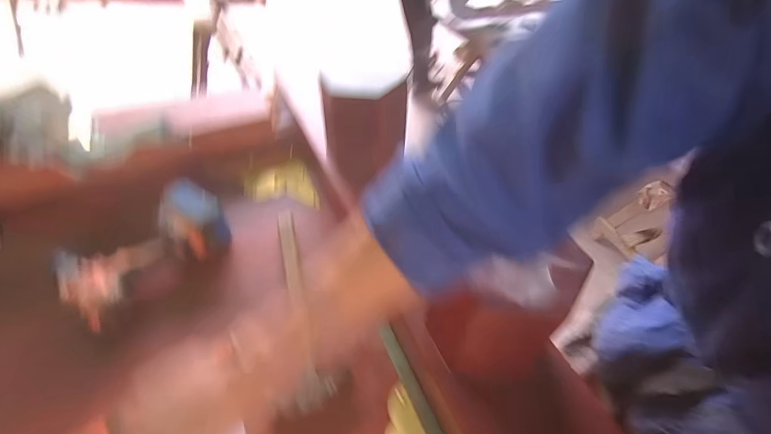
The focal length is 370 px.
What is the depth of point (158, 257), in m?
0.539
